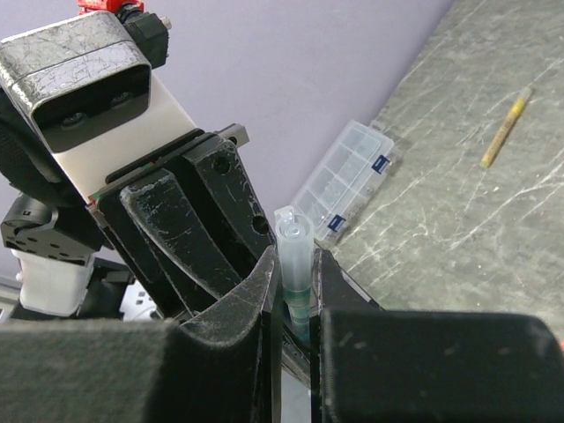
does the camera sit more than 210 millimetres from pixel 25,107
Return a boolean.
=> False
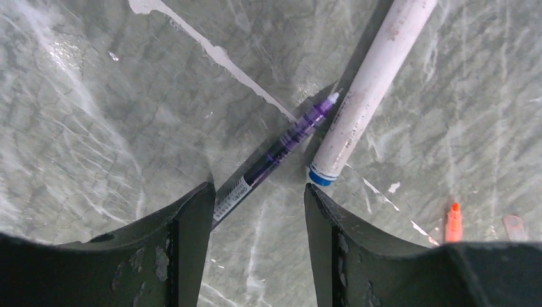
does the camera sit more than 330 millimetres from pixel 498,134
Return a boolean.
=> False
